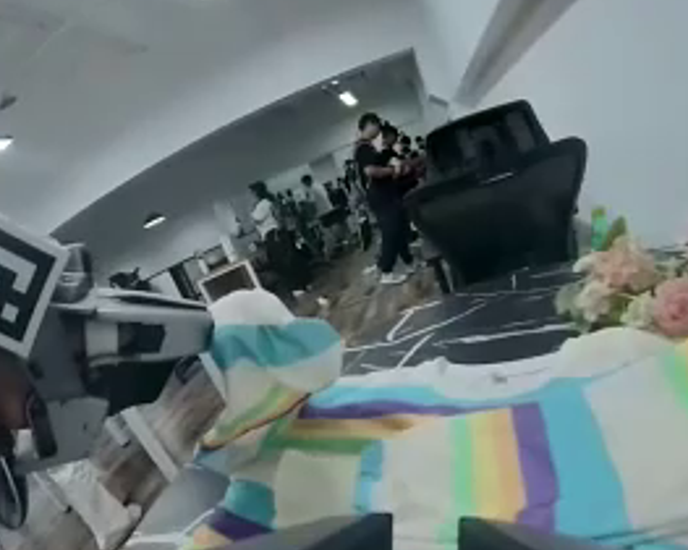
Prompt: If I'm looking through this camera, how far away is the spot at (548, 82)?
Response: The depth is 60.8 in.

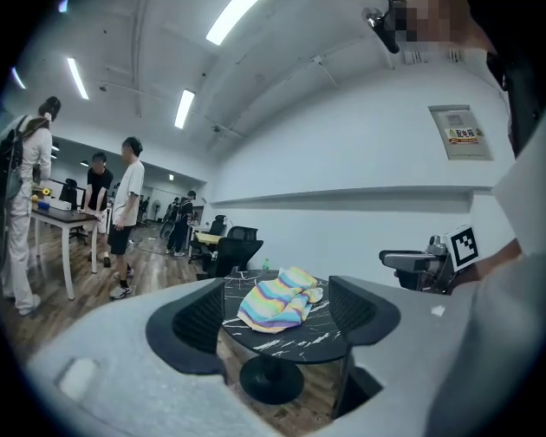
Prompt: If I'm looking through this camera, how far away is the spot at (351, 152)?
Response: The depth is 40.7 in.

